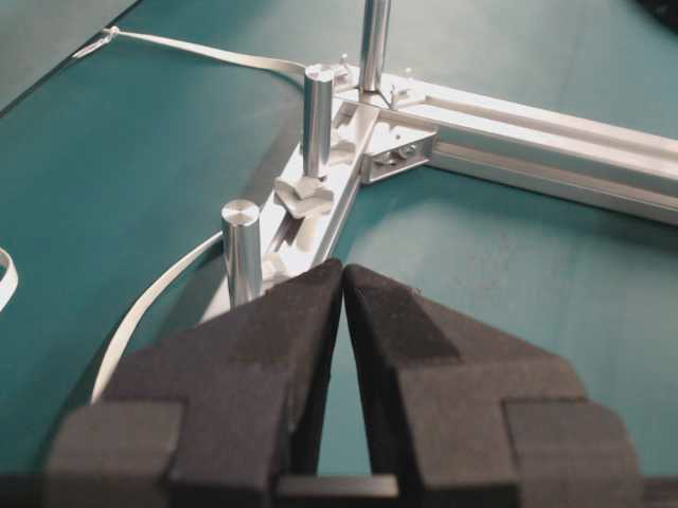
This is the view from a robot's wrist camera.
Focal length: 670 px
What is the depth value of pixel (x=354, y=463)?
0.244 meters

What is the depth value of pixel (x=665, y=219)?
0.333 meters

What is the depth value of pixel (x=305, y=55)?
0.424 meters

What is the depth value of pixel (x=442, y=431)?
0.087 meters

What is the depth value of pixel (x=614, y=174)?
0.321 meters

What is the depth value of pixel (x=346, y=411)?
0.258 meters

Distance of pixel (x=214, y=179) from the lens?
0.343 meters

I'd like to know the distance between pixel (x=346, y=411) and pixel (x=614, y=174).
0.175 meters

